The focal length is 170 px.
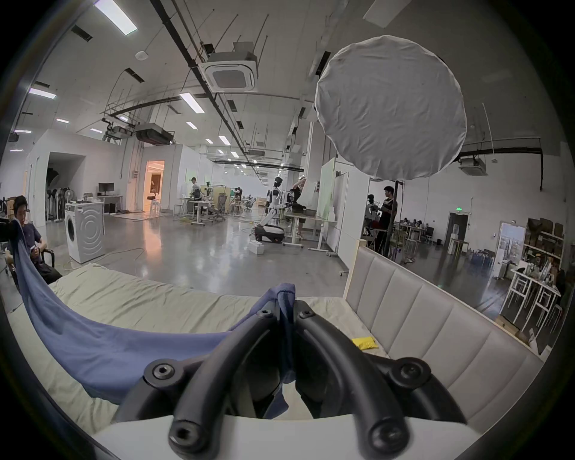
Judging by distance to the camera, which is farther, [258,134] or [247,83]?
[258,134]

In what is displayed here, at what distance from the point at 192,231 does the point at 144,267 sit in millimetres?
2429

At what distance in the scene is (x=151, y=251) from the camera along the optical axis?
7.803ft

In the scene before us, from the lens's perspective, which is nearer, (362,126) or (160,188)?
(362,126)

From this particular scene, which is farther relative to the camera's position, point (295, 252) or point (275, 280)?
point (295, 252)

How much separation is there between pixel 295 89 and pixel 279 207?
13.491 ft

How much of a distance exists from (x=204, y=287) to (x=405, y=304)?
1909 mm

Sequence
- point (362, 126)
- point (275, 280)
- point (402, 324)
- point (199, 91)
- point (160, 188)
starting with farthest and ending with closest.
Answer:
point (160, 188) > point (199, 91) > point (275, 280) > point (362, 126) > point (402, 324)

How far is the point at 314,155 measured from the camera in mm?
5553

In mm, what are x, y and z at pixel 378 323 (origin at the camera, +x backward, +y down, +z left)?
(-625, 421, -408)

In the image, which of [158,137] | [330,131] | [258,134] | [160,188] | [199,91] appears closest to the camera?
[330,131]

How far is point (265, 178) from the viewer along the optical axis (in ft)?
22.076

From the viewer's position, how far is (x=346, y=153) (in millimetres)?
935

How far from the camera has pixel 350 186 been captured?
301.4cm

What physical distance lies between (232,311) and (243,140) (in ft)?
25.327

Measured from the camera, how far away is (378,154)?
0.817 meters

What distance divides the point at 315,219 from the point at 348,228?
3.121 feet

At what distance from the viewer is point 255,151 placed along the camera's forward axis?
22.222 ft

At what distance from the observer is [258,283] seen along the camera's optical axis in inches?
80.34

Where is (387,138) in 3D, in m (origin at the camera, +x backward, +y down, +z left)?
(-0.714, -0.486, -0.525)

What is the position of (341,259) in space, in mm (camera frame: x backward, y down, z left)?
(-3095, 554, -1025)

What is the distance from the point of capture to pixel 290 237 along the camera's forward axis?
4.434m

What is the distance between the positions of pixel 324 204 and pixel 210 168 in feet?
18.039
